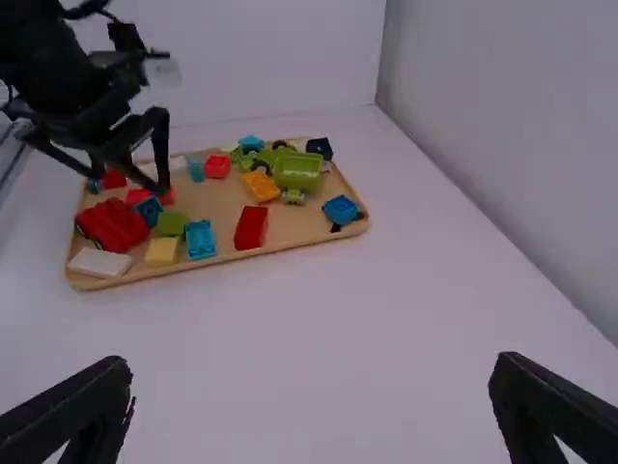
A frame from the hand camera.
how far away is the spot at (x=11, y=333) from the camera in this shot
The camera is 37.9 centimetres from the spot at (x=11, y=333).

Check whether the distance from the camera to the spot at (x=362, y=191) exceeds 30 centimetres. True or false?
True

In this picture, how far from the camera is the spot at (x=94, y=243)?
The depth is 46.6 centimetres.

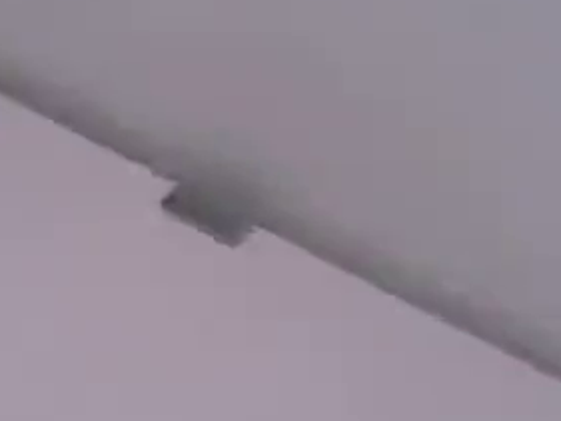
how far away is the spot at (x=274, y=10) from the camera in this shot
The camera is 50.4 centimetres from the spot at (x=274, y=10).

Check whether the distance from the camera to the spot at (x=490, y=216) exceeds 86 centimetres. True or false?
False

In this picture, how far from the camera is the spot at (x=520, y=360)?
The depth is 54.5 centimetres.

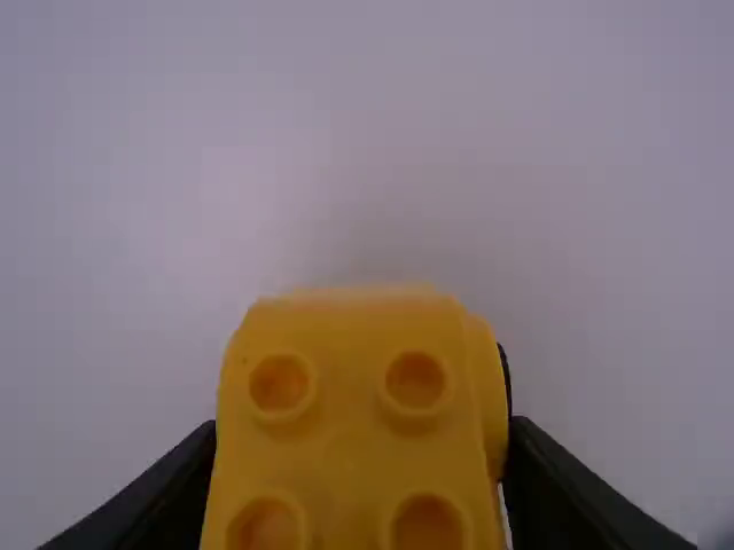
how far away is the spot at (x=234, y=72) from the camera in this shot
The camera is 15.5 centimetres from the spot at (x=234, y=72).

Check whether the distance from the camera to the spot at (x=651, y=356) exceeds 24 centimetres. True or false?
False

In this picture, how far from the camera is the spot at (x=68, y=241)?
The depth is 15.6 centimetres.

